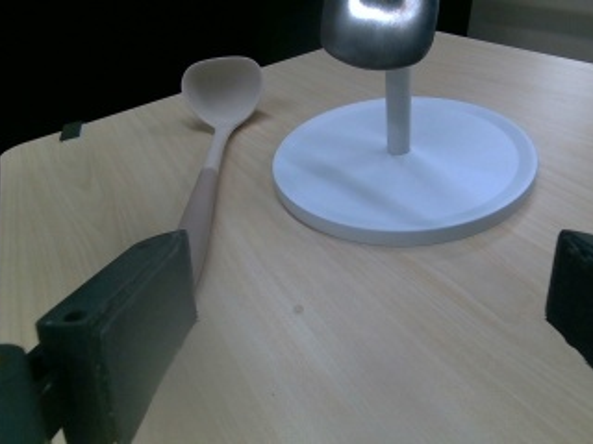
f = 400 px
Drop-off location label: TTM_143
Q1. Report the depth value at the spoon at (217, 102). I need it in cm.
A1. 43.3 cm

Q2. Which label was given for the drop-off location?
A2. The drop-off location label is TTM_143.

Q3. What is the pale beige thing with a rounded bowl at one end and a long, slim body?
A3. A ladle or large spoon

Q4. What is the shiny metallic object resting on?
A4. The shiny metallic object is on top of an upright white post.

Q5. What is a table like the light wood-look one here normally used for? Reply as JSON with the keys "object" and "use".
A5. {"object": "table", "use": "holding things and providing a flat surface to work or eat at"}

